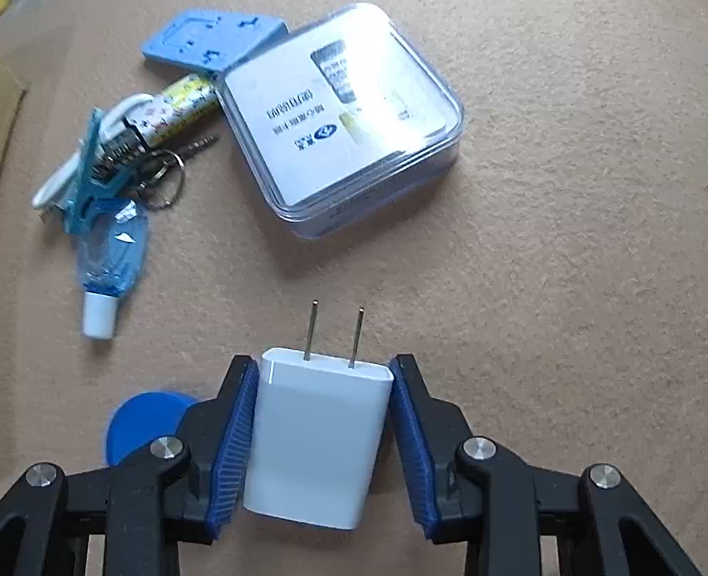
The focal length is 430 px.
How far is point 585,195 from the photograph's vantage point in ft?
0.453

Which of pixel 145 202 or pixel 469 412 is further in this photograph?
pixel 145 202

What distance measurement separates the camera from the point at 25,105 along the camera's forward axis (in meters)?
0.190

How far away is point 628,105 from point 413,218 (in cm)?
11.0

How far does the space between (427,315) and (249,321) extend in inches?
2.39

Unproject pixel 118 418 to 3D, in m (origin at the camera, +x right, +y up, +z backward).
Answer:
(-0.082, -0.048, -0.131)

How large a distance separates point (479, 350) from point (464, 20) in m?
0.140

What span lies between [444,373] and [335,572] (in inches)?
3.13

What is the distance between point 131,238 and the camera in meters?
0.149

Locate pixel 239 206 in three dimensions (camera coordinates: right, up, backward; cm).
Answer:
(-4.3, 3.0, -15.4)

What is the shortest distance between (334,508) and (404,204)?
10.0 cm

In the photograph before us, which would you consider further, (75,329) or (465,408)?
(75,329)

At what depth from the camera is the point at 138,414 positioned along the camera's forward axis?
5.13 inches

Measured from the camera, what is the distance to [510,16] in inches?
6.15

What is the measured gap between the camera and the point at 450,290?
5.46 inches

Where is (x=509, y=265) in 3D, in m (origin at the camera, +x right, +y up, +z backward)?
(0.053, 0.007, -0.138)

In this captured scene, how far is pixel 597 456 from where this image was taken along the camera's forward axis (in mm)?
121

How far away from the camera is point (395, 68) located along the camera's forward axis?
0.129 metres

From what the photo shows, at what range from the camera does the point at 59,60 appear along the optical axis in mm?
193

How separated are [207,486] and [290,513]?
4.7 centimetres
